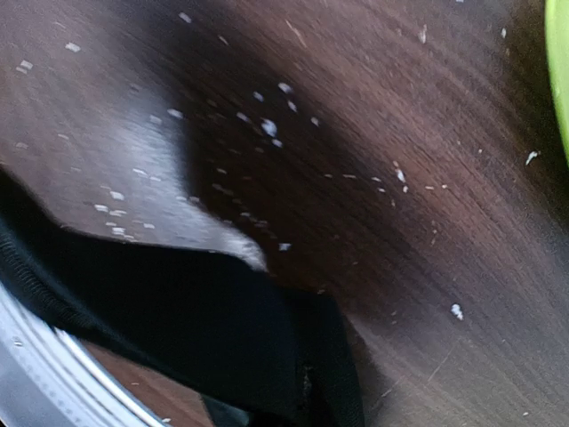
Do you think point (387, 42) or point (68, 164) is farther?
point (68, 164)

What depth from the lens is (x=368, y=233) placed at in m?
0.107

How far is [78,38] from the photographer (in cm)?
11.2

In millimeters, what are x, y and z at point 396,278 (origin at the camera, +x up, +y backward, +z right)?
(-26, -108, 41)

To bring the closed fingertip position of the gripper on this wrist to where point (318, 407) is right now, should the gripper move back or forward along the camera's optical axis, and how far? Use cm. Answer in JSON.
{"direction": "back", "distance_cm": 2.9}

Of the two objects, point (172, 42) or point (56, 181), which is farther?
point (56, 181)

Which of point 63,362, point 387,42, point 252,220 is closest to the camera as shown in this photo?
point 387,42

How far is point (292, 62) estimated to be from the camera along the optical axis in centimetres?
9.9

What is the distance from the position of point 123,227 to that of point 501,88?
0.170 metres

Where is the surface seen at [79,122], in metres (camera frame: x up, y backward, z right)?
(0.044, -0.121, -0.104)

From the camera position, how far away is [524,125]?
8.7cm

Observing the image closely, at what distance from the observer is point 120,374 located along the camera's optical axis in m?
0.153

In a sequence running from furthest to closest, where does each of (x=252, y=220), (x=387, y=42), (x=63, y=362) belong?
1. (x=63, y=362)
2. (x=252, y=220)
3. (x=387, y=42)

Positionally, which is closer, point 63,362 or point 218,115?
point 218,115

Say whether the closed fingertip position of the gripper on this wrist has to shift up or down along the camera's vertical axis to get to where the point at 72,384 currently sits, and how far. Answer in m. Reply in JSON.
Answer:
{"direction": "down", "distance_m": 0.085}

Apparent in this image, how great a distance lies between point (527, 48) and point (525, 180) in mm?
53

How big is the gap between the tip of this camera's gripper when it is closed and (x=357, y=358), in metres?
0.040

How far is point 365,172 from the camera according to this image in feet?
0.337

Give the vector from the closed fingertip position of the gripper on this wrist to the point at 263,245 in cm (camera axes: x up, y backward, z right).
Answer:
(4.1, -2.3, -1.1)

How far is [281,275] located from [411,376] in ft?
0.254

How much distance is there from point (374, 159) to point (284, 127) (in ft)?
0.111

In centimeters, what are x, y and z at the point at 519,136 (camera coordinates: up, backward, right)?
(2.8, -8.8, 8.7)

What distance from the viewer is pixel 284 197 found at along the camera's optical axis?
4.33 inches

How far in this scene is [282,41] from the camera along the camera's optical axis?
98 millimetres

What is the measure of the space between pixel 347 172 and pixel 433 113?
38mm

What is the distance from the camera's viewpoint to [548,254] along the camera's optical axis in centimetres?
9.4

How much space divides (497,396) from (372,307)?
9.6 centimetres
